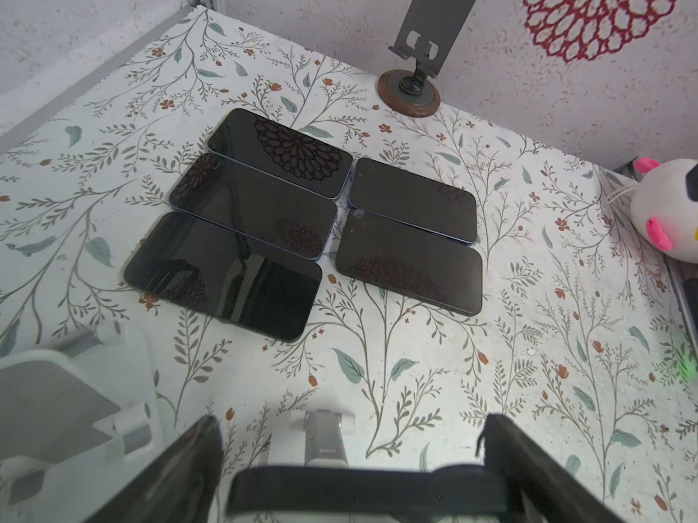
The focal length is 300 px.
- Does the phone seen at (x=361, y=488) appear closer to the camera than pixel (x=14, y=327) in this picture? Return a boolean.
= True
